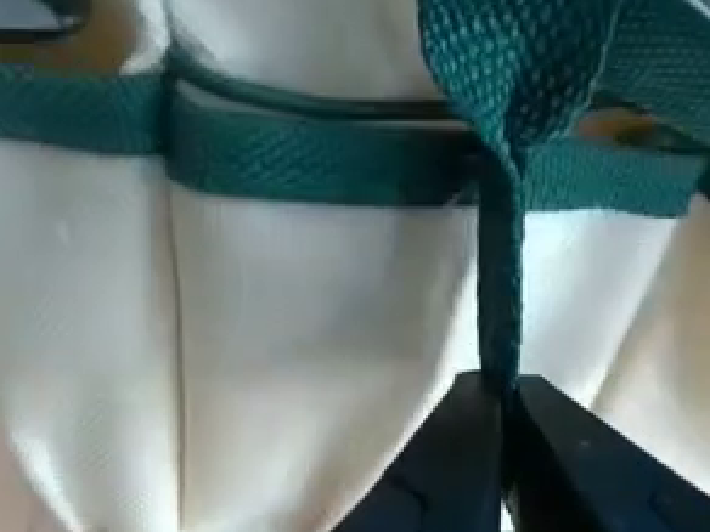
Input: In this picture, how far from the camera is the spot at (x=451, y=358)?
(1) 107 mm
(2) 168 mm
Output: 1
Input: how far away is the spot at (x=643, y=351) from the camera in this shot
(1) 127 mm
(2) 217 mm
Output: 1
Input: How far away from the viewer does the green webbing strap located at (x=494, y=326) sit?
(1) 588 mm
(2) 173 mm
(3) 94 mm
(4) 319 mm
Output: 3
Input: what depth is the spot at (x=307, y=10) at
(1) 174 mm
(2) 91 mm
Output: 2
Input: is the spot at (x=572, y=360) nearer to camera compared to the spot at (x=32, y=93)
(1) No
(2) Yes
Output: 1
Input: The spot at (x=655, y=59): more than 190 mm from the lens or not?
(1) No
(2) Yes
Output: 1
Input: Please tell me the depth of the spot at (x=52, y=108) as seen from the camera.
(1) 99 mm
(2) 59 mm
Output: 1
